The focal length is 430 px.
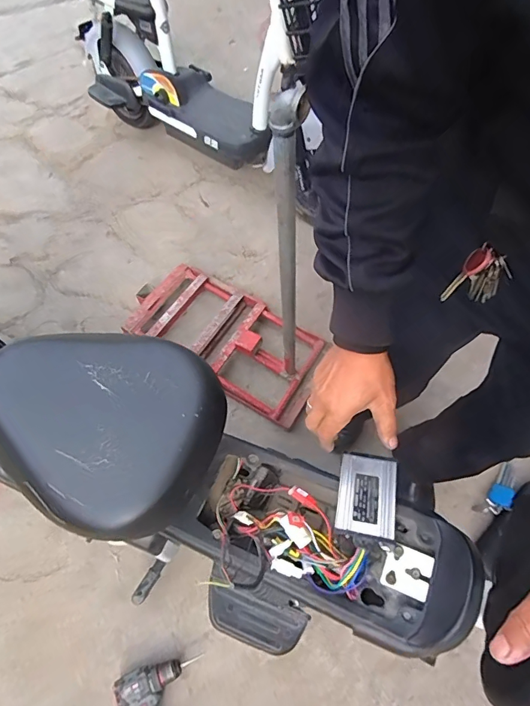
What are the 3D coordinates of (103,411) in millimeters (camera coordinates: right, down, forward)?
(-174, 63, 457)

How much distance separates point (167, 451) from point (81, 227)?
1368 millimetres

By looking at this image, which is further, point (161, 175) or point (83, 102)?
point (83, 102)

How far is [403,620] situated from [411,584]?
0.04 metres

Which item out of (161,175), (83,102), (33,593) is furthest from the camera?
(83,102)

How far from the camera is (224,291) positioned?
138.4cm

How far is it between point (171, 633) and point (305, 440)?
0.54 meters

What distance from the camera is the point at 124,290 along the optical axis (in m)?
1.40

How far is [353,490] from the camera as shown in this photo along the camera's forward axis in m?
0.53

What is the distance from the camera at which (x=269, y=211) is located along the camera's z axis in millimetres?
1565

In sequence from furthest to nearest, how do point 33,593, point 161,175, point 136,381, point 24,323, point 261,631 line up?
point 161,175 → point 24,323 → point 33,593 → point 261,631 → point 136,381

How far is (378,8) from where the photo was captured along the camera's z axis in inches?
11.14

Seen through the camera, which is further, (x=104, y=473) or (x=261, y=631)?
(x=261, y=631)

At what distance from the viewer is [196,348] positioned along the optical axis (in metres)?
1.25

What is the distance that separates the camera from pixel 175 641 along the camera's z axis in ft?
3.12

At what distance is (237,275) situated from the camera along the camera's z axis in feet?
4.71

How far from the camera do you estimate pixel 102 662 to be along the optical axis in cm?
94.0

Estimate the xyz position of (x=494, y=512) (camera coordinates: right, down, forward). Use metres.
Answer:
(0.553, 0.384, 1.030)

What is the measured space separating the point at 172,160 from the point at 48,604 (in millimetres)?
1522

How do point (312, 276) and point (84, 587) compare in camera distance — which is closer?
point (84, 587)

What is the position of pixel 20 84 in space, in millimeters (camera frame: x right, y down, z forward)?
(-1116, -1225, 1931)

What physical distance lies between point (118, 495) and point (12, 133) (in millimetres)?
1968

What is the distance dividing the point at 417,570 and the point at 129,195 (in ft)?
5.14
